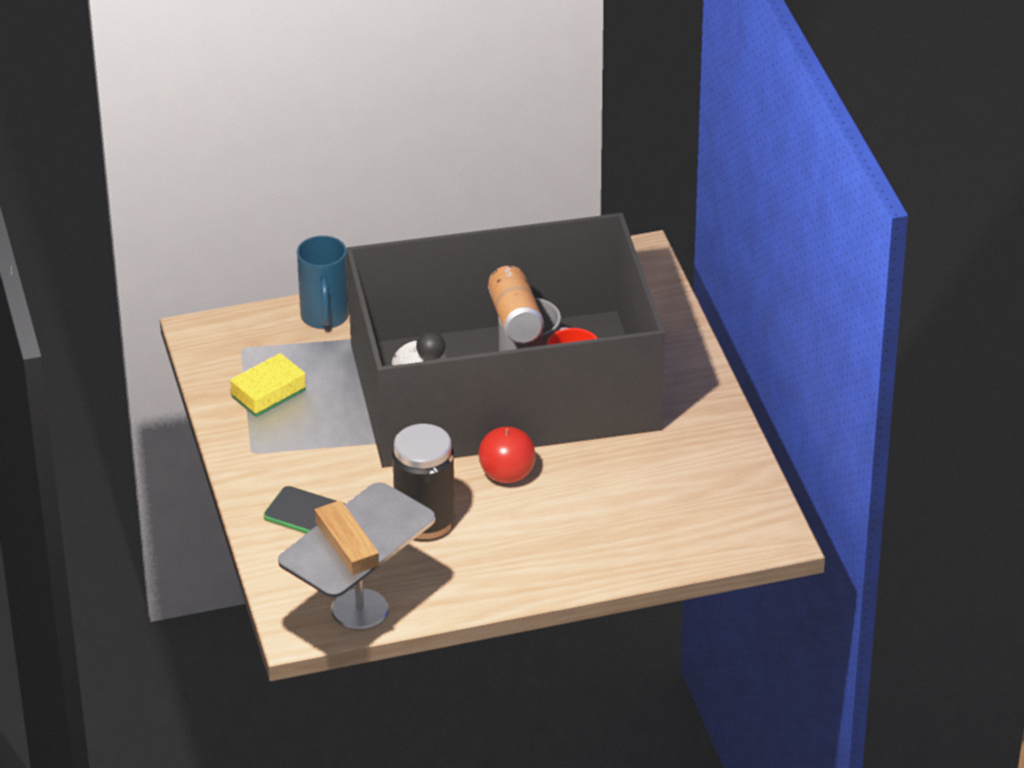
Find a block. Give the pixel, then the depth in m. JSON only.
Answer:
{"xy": [347, 537], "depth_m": 4.509}

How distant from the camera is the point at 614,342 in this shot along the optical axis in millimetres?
4771

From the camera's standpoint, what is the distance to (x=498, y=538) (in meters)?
4.730

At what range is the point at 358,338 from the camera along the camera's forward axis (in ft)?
16.122

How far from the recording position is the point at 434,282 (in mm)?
4978

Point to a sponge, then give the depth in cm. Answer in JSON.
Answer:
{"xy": [268, 385], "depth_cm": 491.2}

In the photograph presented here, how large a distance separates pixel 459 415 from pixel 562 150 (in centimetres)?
83.7

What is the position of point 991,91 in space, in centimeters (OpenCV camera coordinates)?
(91.9, -56.0, 700.4)

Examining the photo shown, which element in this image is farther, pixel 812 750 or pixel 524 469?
pixel 812 750

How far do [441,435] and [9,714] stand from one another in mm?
1375

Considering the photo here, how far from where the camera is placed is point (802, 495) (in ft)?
16.227

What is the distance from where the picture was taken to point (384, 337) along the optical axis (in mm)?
5023

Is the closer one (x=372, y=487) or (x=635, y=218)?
(x=372, y=487)

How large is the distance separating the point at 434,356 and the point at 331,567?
1.512 ft

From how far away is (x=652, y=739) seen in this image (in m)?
5.713

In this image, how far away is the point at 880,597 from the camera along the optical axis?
5.951 m

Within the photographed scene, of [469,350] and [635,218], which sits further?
[635,218]

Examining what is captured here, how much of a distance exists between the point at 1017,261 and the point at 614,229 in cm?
180.6

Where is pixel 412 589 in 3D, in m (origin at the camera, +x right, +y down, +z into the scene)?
(-0.127, 0.262, 4.659)
